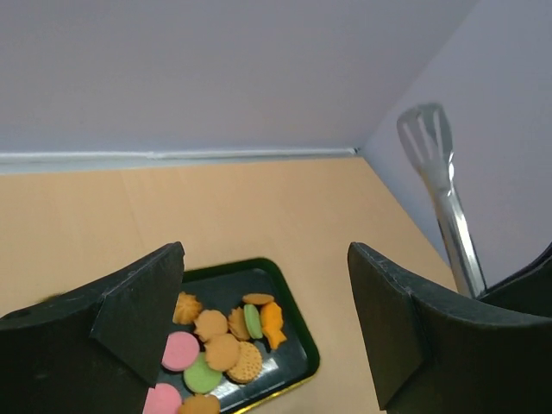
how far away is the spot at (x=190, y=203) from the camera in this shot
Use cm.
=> 54.3
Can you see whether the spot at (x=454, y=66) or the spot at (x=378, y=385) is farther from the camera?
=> spot at (x=454, y=66)
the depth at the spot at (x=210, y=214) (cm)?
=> 54.6
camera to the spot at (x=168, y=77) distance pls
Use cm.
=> 48.7
